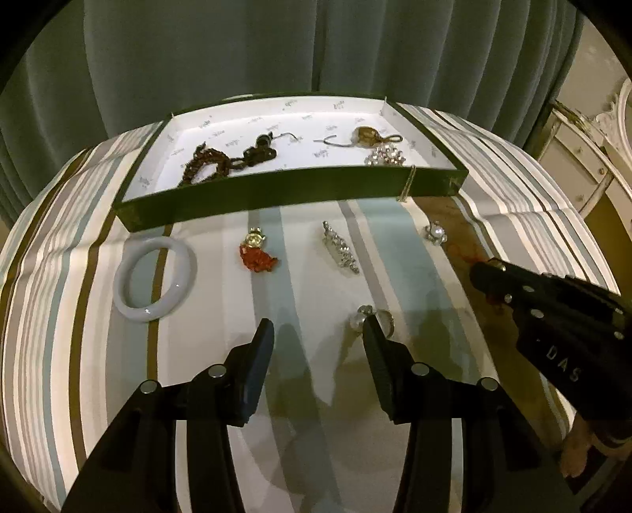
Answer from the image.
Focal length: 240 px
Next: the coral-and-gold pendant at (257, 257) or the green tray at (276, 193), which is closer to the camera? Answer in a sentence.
Of the coral-and-gold pendant at (257, 257) and the green tray at (276, 193), the shallower in depth is the coral-and-gold pendant.
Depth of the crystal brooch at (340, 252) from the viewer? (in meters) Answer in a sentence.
From the lens, the crystal brooch at (340, 252) is about 0.167 metres away.
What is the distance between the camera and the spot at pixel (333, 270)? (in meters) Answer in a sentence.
From the lens, the spot at pixel (333, 270) is about 0.162 metres away.
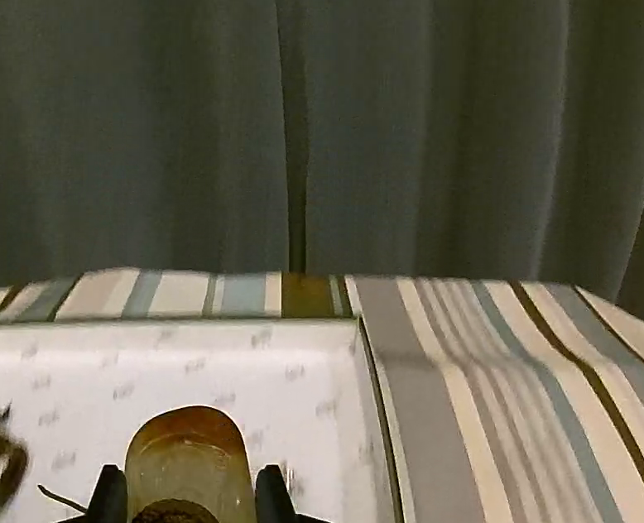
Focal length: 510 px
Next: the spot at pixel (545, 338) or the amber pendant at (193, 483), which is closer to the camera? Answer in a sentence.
Of the spot at pixel (545, 338) and the amber pendant at (193, 483), the shallower in depth is the amber pendant at (193, 483).
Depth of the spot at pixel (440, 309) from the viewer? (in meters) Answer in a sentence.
From the lens, the spot at pixel (440, 309) is about 0.503 metres away.
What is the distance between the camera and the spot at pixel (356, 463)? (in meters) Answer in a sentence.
From the lens, the spot at pixel (356, 463) is about 0.301 metres away.
